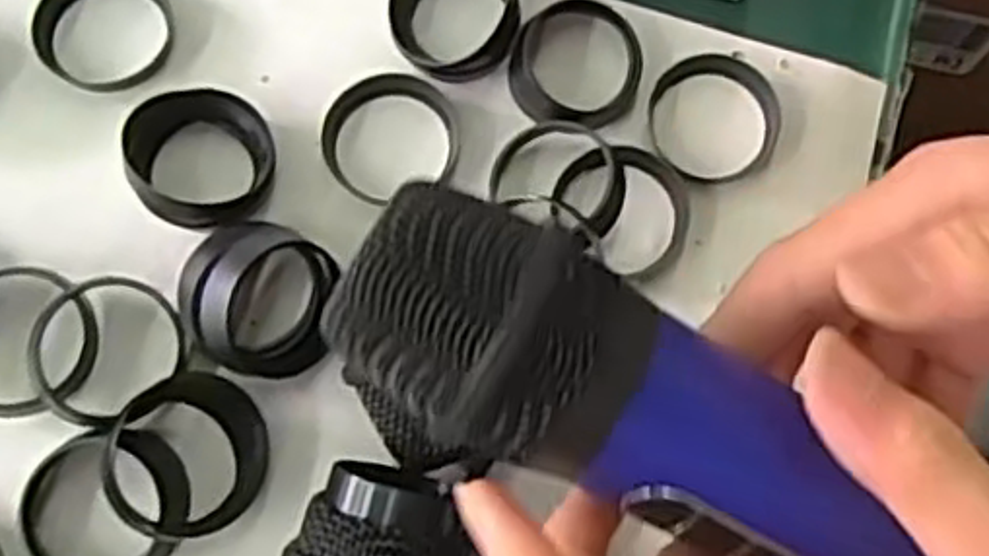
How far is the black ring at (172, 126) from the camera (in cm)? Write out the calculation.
Endpoints: (122, 159), (276, 159)
Physical size ≈ 4.8 cm
Apparent size = 276 − 122 = 154 px
Focal length ≈ 1180 px
Distance from the camera = focal length × physical size / apparent size = 1180 × 4.8 / 154 = 36.8 cm
